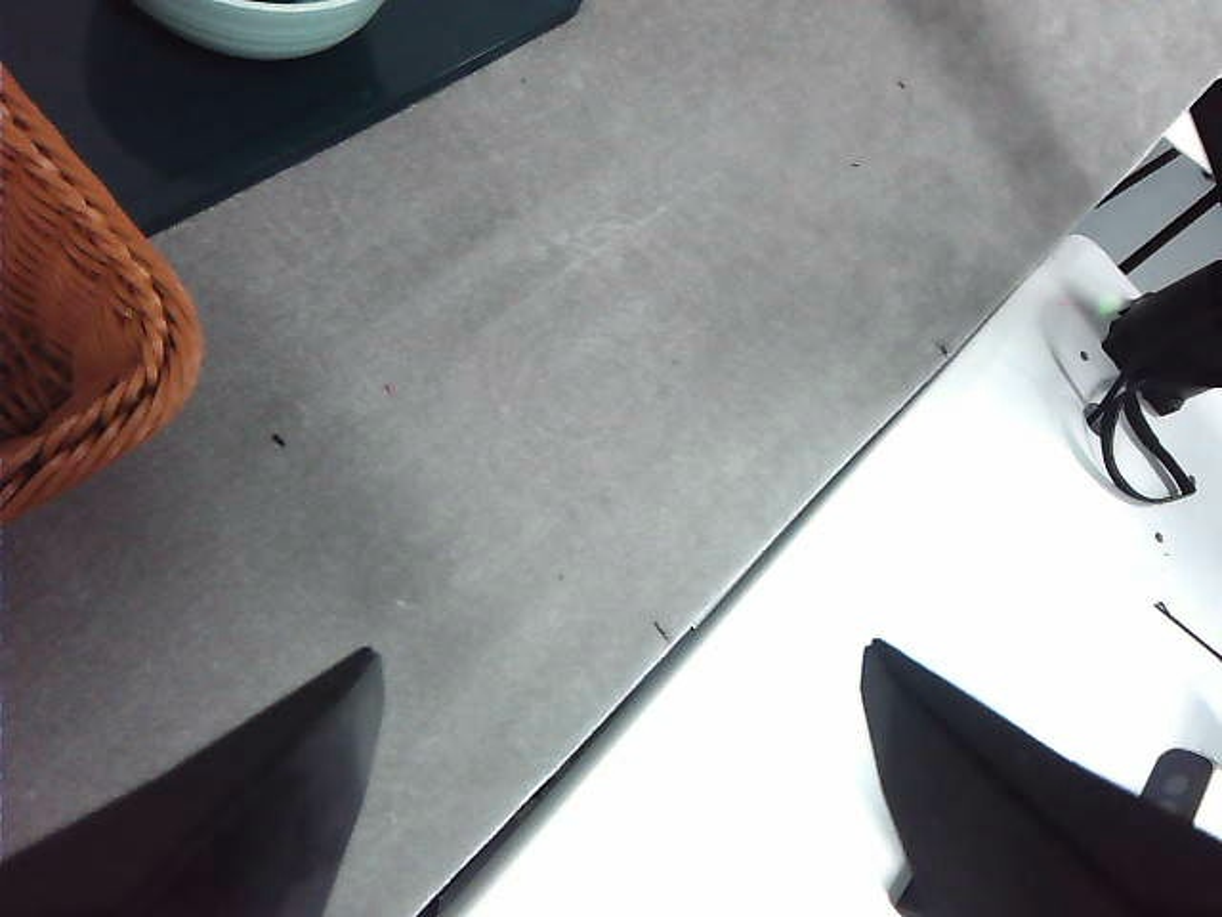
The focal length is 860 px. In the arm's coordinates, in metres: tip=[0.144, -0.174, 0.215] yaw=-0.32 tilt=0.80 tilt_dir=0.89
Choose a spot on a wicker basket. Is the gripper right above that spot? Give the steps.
Wicker basket: pixel (100, 325)
Going straight down, the gripper lands at: (431, 751)
Error right in the image ≈ -0.111 m
Error up in the image ≈ 0.111 m
Image right, in the arm's axes = (cos(yaw), sin(yaw)) = (cos(-0.32), sin(-0.32)) = (0.949, -0.315)
Image up, in the arm's axes = (-sin(yaw), cos(yaw)) = (0.315, 0.949)
Move = error right × image right + error up × image up = -0.111 × (0.949, -0.315) + 0.111 × (0.315, 0.949) = (-0.070, 0.140) m
Target = tip + move = (0.144, -0.174) + (-0.070, 0.140) = (0.074, -0.034) m
Length of the move = √((-0.070)² + 0.140²) = 0.157 m
Lined up (within 0.02 m)? 0.157 ≥ 0.02, so no
